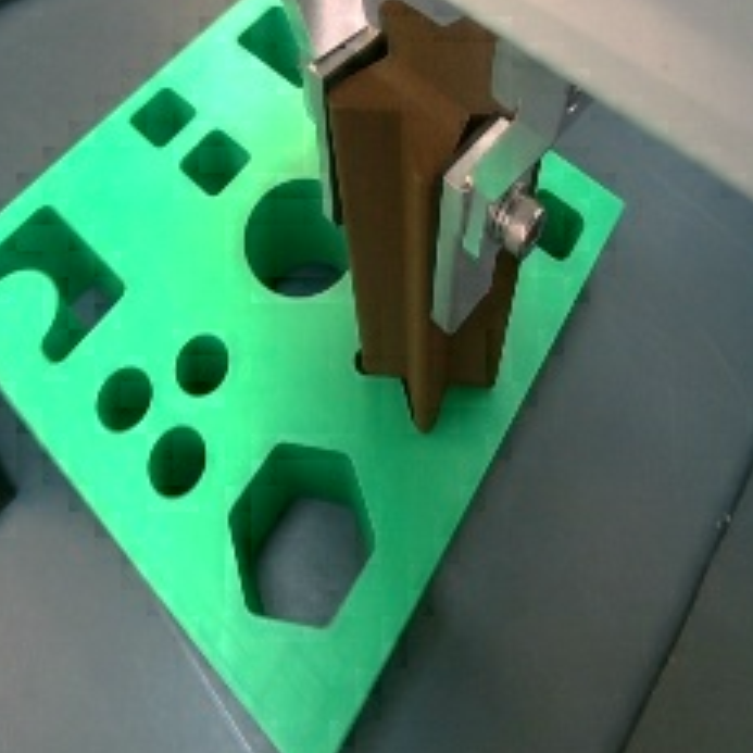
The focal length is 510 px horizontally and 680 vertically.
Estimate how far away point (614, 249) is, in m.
0.30
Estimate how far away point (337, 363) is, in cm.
20.9
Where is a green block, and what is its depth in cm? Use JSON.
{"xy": [128, 304], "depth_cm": 21.7}
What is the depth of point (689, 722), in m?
0.19
